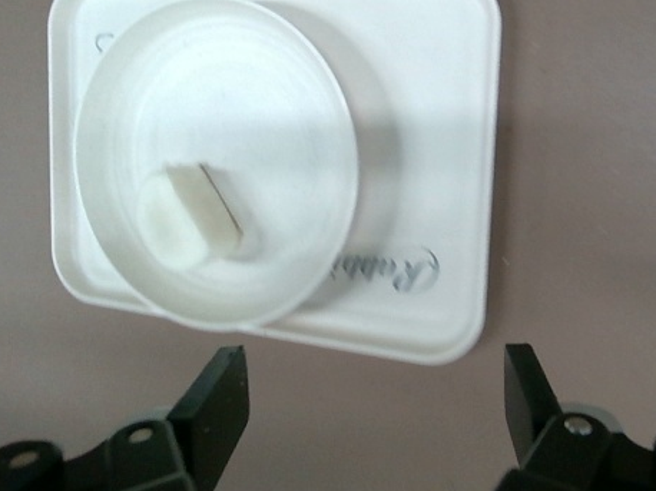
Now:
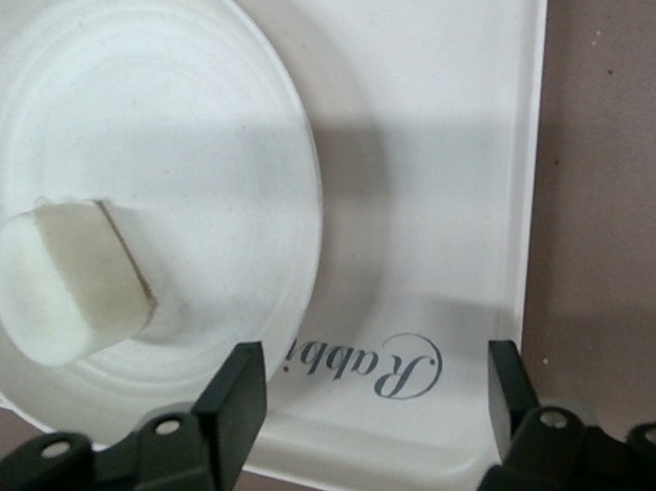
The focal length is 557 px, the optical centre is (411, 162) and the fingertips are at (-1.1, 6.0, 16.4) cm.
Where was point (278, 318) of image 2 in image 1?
[327, 241]
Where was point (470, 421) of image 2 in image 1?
[458, 305]
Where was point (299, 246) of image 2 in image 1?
[341, 193]
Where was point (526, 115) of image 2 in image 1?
[488, 104]
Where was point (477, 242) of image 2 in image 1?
[459, 192]
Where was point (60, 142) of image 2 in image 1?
[171, 123]
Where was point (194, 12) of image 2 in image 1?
[265, 33]
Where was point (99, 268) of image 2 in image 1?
[206, 209]
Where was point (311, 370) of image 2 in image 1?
[350, 274]
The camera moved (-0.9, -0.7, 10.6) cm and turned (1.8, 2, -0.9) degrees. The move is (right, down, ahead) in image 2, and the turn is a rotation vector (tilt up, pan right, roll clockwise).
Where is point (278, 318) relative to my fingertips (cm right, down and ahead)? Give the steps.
Same point in image 1: (327, 241)
Lens distortion: small
With the camera's turn undone = (327, 241) rotated by (-1.8, -2, 0.9) degrees = (305, 258)
Parallax in y = 258 - 318 = -60 px
Pixels from centre = 258 - 162 = 96 px
Depth = (focal length * move down - pixels from centre * move ahead) / parallax = (557 * (-0.7) - 96 * 10.6) / (-60) = (-389.9 - 1017.6) / (-60) = -1407.5 / (-60) = 23.5 cm
Right of the camera = (x - centre x) * depth / focal length = (278 - 411) * 23.5 / 557 = -5.6 cm
Down from the camera = (y - centre y) * depth / focal length = (318 - 162) * 23.5 / 557 = 6.6 cm
Offset = (right, down, depth) - fingertips = (-5.6, 6.6, 23.5) - (-1.1, 6.0, 16.4) = (-4.5, 0.6, 7.1) cm
Between the fingers? no
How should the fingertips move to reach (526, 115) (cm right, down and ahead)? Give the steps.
Same point in image 1: (488, 104)
Lens distortion: small
With the camera's turn undone = (488, 104) rotated by (-1.8, -2, 0.9) degrees = (469, 123)
Parallax in x = 469 - 526 = -57 px
Pixels from centre = 469 - 411 = 58 px
Depth = (focal length * move right - pixels from centre * move ahead) / parallax = (557 * (-0.9) - 58 * 10.6) / (-57) = (-501.3 - 614.8) / (-57) = -1116.1 / (-57) = 19.6 cm
Right of the camera = (x - centre x) * depth / focal length = (526 - 411) * 19.6 / 557 = 4.0 cm
Down from the camera = (y - centre y) * depth / focal length = (115 - 162) * 19.6 / 557 = -1.7 cm
Offset = (right, down, depth) - fingertips = (4.0, -1.7, 19.6) - (-1.1, 6.0, 16.4) = (5.1, -7.7, 3.2) cm
Between the fingers? no
